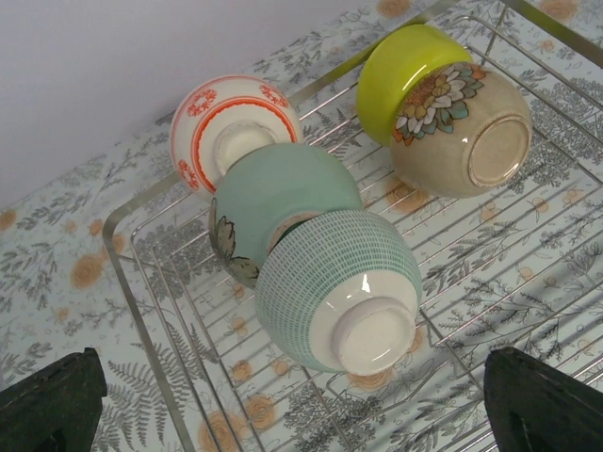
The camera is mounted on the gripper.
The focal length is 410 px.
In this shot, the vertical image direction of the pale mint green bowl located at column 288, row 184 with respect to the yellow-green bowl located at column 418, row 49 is down.
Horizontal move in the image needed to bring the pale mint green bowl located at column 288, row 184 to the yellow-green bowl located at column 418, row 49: right.
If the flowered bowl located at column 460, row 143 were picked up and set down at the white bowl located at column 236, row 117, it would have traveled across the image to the left.
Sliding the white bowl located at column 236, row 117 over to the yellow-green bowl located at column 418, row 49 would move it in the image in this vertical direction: up.
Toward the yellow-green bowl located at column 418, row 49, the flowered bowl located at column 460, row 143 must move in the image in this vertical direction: up.
